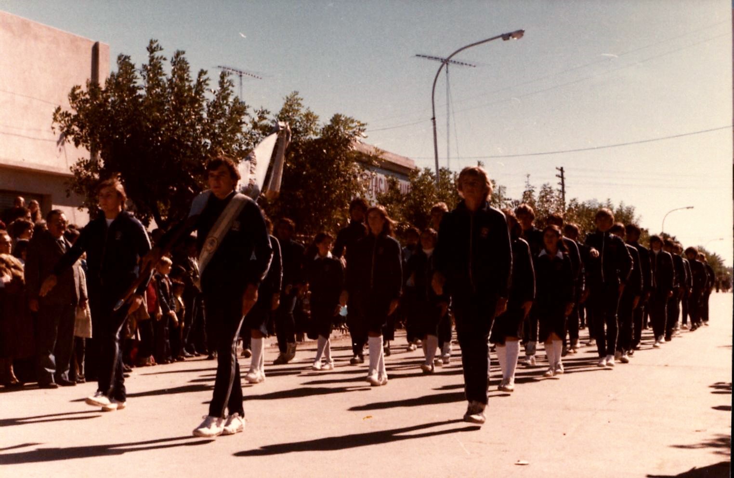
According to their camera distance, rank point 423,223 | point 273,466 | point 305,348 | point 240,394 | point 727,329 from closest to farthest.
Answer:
point 273,466, point 240,394, point 305,348, point 727,329, point 423,223

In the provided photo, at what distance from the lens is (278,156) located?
14.6 meters

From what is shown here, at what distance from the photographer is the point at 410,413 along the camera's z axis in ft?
24.8

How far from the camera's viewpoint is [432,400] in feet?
27.5

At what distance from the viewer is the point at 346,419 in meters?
7.21

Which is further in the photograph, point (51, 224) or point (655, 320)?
point (655, 320)

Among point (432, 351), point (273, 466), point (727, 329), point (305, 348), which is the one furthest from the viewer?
point (727, 329)

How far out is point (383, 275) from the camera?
9820mm

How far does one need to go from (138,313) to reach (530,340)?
18.2ft

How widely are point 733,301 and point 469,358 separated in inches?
138

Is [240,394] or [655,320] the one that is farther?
[655,320]

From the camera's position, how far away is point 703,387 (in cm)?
959

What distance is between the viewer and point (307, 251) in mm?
12461

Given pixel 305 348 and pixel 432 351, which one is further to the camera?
pixel 305 348

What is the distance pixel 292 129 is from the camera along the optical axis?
18625 millimetres

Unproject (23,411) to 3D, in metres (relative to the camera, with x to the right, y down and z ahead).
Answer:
(-2.94, 1.47, 7.59)

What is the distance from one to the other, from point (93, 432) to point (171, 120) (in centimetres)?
1017

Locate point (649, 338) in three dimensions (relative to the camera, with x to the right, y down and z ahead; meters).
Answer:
(5.80, 2.04, 18.19)

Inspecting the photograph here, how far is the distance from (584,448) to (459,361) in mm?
6972

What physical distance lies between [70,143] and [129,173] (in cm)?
304

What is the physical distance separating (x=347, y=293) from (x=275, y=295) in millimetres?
838

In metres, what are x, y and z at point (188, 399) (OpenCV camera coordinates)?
(-1.67, 1.50, 8.31)

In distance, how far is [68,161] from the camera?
20609 mm
